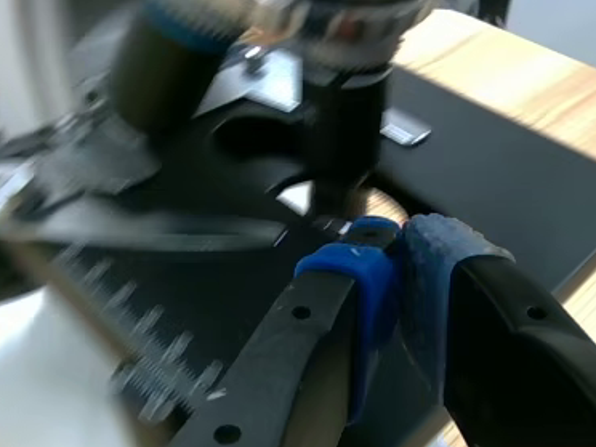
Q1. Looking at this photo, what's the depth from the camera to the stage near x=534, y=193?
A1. 16.7cm

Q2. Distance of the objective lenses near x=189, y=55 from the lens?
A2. 13.7cm

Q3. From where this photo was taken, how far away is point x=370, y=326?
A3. 11.1cm

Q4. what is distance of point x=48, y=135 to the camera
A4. 18.0cm

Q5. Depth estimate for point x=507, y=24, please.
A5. 178.2cm

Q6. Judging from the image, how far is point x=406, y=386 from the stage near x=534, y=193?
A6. 7.1cm

